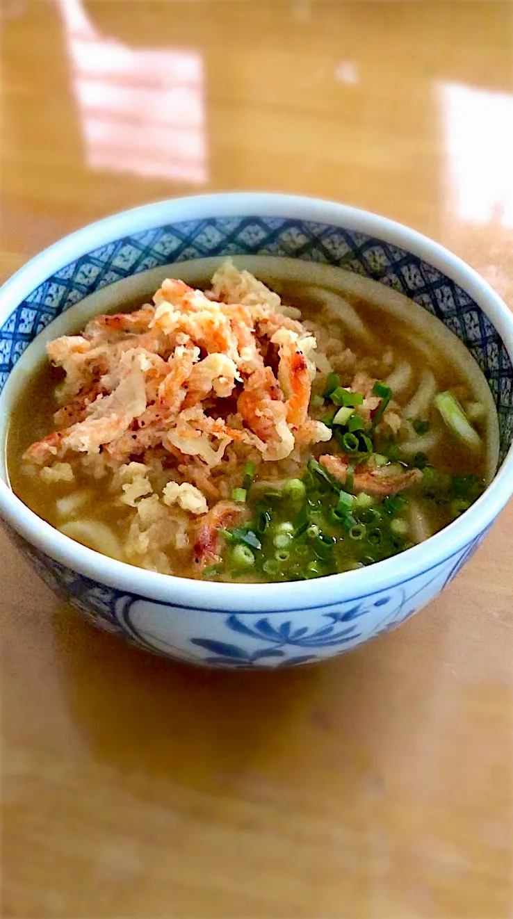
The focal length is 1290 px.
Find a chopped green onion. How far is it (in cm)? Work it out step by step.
Pixel: (457, 420)
Endpoints: (438, 393), (477, 450)
Apparent size = √((477 - 438)² + (450 - 393)²) = 69 px
Actual size ≈ 2.2 cm
Distance = focal length × actual size / apparent size = 1290 × 2.2 / 69 = 41.1 cm
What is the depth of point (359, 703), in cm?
39.0
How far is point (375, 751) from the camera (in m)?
0.380
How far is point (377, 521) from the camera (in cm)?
39.1
